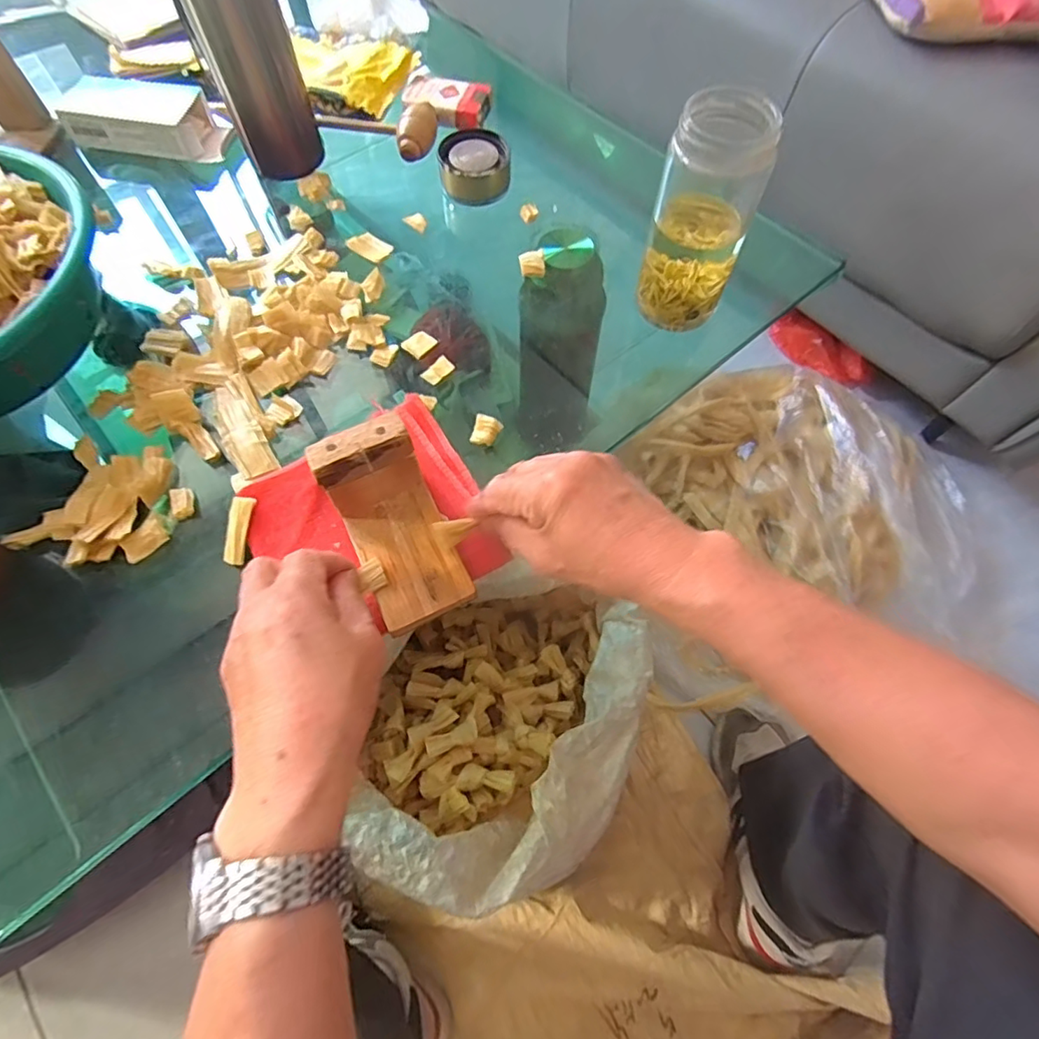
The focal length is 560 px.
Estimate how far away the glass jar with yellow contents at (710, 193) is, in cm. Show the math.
Endpoints: (746, 89), (657, 327)
True size: about 18.7 cm
Size in pixels = sqrt((746 - 657)^2 + (327 - 89)^2) = 254 px
Depth = focal length * true size / size in pixels = 560 * 18.7 / 254 = 41.2 cm
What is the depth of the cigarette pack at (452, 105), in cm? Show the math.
Endpoints: (402, 95), (491, 108)
True size: about 9.4 cm
Size in pixels = sqrt((491 - 402)^2 + (108 - 95)^2) = 90 px
Depth = focal length * true size / size in pixels = 560 * 9.4 / 90 = 58.5 cm
